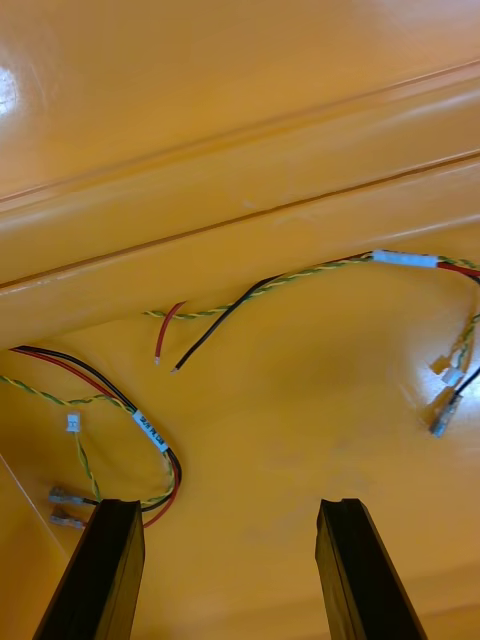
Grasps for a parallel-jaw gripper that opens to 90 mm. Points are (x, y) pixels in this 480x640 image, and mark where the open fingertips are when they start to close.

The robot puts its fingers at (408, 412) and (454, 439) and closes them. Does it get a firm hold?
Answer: Yes

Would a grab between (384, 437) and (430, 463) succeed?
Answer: No

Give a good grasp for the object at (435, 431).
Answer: [[425, 407], [459, 420]]

